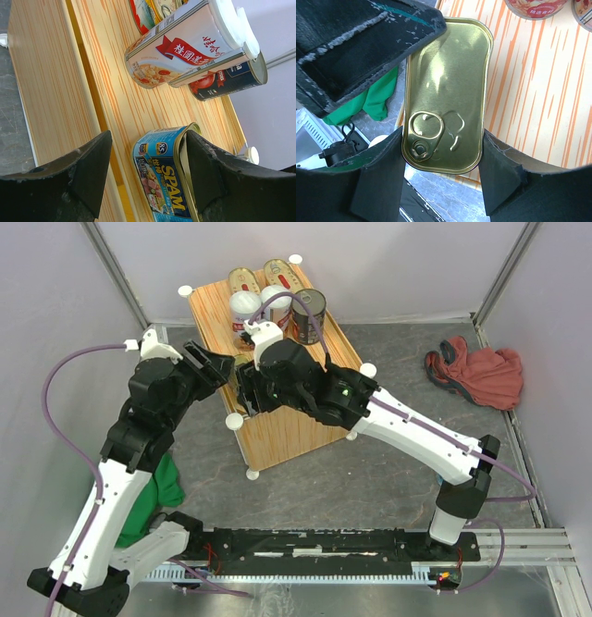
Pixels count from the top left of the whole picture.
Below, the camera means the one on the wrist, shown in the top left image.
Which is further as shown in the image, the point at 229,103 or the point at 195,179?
the point at 229,103

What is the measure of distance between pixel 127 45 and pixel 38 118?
218mm

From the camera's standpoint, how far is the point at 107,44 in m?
0.204

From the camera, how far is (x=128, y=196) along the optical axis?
0.534 feet

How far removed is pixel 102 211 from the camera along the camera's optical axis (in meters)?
0.184

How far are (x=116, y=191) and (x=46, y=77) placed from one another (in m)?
0.190

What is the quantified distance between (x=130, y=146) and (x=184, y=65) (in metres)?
0.101

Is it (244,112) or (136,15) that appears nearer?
(136,15)

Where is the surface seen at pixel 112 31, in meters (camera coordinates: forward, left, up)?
(0.218, 0.046, 0.096)

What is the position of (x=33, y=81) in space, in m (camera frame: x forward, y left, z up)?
(0.307, 0.203, 0.051)

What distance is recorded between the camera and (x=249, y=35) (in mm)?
216

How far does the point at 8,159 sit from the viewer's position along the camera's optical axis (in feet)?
1.176

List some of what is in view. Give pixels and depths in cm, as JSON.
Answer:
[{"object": "rectangular tin", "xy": [162, 185], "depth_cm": 14.5}]

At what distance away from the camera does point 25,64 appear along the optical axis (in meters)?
0.322

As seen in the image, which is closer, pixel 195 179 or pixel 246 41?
pixel 195 179

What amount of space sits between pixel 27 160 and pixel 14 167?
26 millimetres

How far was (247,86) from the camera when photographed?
0.273m

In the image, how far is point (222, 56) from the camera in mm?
217
